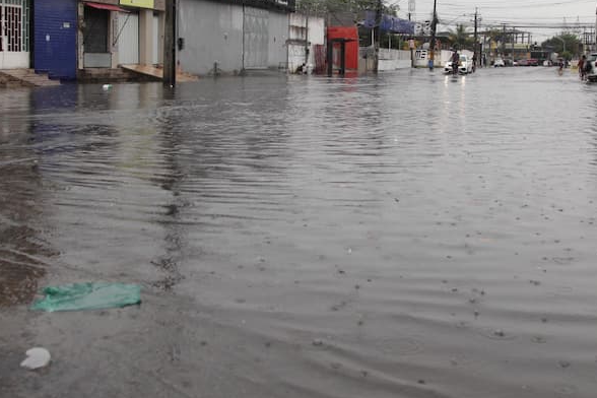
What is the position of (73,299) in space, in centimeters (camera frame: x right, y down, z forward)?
(-115, 50, 423)

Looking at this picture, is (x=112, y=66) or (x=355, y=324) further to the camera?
(x=112, y=66)

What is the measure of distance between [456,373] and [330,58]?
56.8 meters

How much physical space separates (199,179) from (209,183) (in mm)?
280

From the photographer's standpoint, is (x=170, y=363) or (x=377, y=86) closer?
(x=170, y=363)

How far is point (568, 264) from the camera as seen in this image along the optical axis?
495 cm

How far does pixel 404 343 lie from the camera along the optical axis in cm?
361

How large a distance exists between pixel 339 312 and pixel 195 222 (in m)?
2.31

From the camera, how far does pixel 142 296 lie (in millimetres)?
4262

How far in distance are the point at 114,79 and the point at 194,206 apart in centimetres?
3104

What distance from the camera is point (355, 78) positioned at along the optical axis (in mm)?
49084

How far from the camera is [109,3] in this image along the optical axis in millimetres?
36909

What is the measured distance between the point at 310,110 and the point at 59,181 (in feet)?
37.7

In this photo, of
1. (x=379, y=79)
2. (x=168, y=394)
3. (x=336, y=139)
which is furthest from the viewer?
(x=379, y=79)

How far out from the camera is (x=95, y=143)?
36.6ft

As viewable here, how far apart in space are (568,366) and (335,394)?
39.9 inches

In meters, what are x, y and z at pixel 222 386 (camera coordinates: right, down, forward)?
(-0.29, 0.71, 3.17)

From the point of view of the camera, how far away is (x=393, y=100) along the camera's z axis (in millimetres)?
24182

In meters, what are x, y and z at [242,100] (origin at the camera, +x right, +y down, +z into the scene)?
(-1.62, -2.87, 23.06)

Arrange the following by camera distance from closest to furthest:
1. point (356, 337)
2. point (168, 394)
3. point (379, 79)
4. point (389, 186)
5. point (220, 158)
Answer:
point (168, 394) → point (356, 337) → point (389, 186) → point (220, 158) → point (379, 79)

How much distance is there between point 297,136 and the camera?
1260cm

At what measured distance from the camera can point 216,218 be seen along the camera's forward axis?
246 inches

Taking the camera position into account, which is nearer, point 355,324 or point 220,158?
point 355,324
